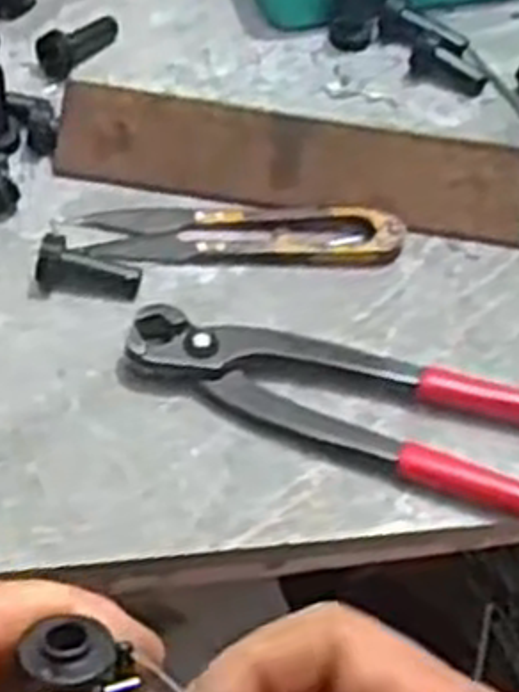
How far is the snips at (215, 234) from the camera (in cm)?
48.8
